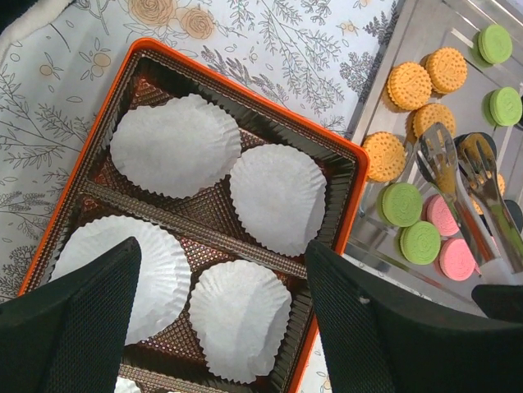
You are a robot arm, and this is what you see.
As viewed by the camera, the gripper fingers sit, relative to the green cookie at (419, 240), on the left.
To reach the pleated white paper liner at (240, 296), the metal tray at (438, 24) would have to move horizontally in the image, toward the left.
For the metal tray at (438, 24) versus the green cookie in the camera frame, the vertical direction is up.
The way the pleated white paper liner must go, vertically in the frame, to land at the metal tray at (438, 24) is up.
